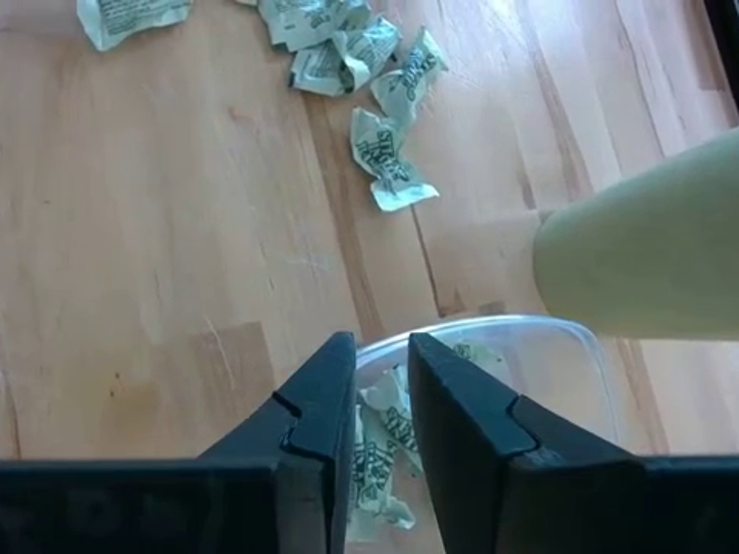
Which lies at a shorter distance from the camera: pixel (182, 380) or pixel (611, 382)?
Going with pixel (182, 380).

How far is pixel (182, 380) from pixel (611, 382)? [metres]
I get 0.241 m.

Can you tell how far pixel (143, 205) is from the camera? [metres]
Pixel (143, 205) sits about 0.186 m away.

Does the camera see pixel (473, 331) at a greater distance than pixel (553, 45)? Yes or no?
No.

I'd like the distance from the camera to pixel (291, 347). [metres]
Close to 0.205 m.

